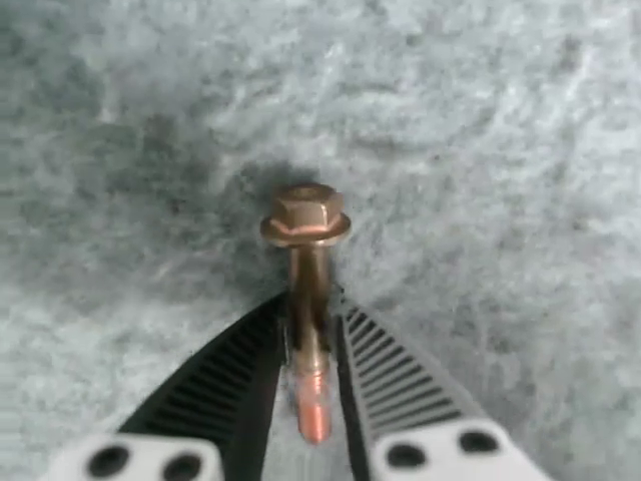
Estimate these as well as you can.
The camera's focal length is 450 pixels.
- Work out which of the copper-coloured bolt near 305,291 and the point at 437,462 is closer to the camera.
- The point at 437,462 sits closer.
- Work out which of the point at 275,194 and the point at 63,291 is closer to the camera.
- The point at 275,194 sits closer.
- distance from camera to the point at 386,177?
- Roughly 107 mm.
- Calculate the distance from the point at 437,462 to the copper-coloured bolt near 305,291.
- Around 48 mm, point to point.
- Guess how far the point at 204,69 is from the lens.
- The camera is 99 mm from the point at 204,69.
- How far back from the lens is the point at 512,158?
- 104 mm, roughly.
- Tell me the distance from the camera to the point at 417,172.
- The camera is 107 mm from the point at 417,172.
